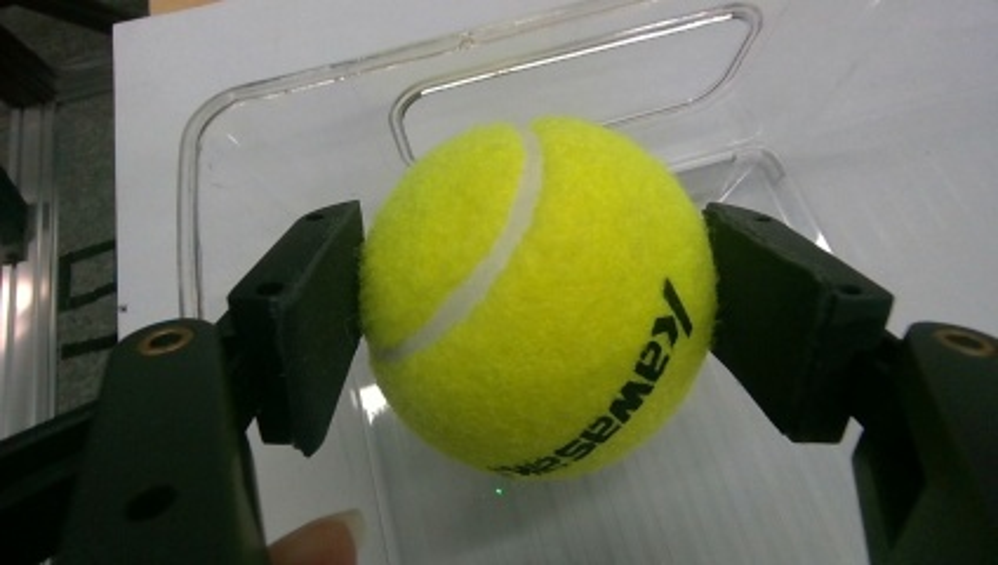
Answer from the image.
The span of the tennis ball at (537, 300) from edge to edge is 6.5 cm.
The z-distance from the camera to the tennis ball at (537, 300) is 7.7 cm.
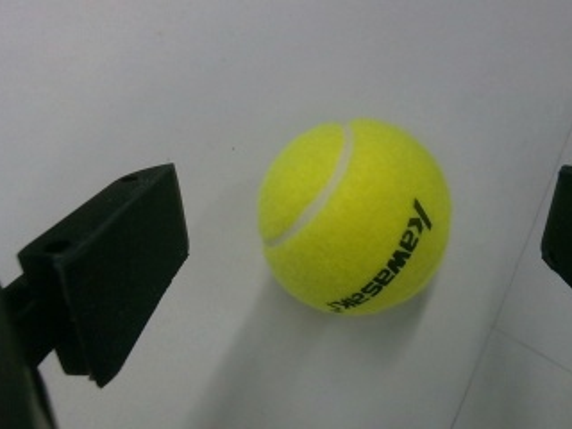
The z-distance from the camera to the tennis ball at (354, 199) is 10.5 cm.
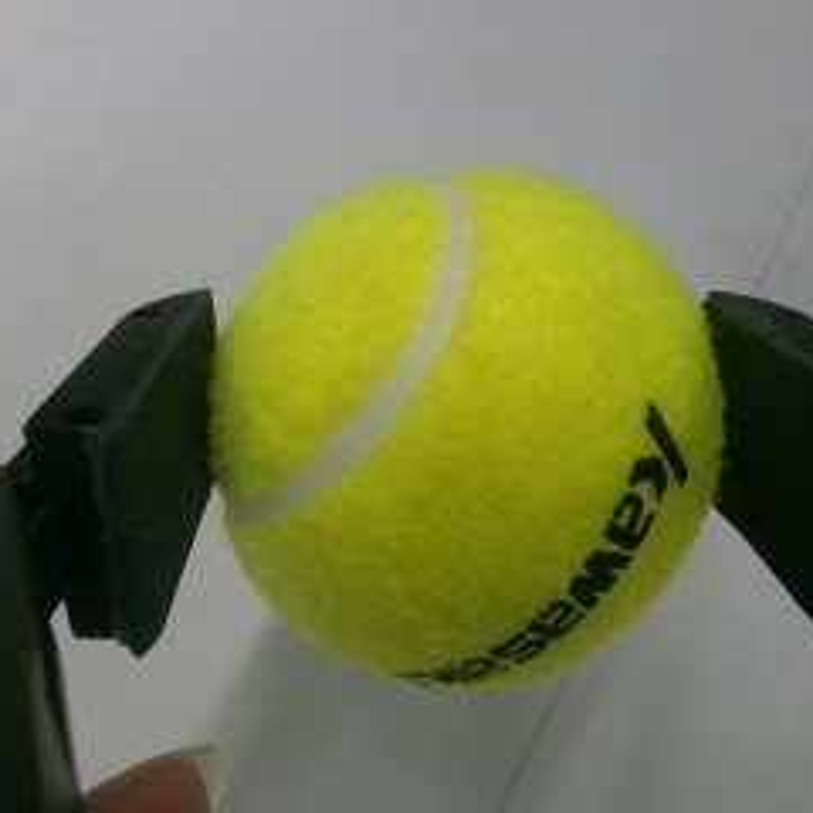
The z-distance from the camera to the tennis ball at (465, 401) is 7.8 cm.
